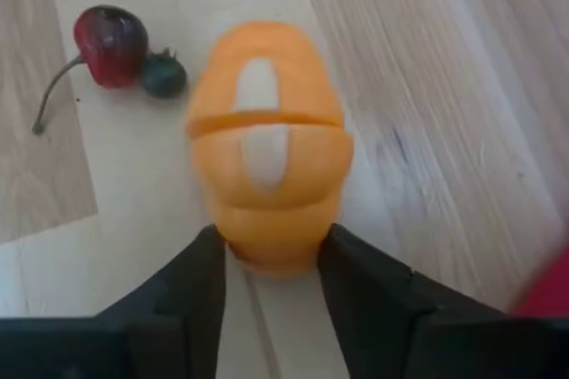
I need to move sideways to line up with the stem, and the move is 7cm to the left.
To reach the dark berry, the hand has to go left.
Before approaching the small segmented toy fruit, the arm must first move 0cm to the left and 3cm up.
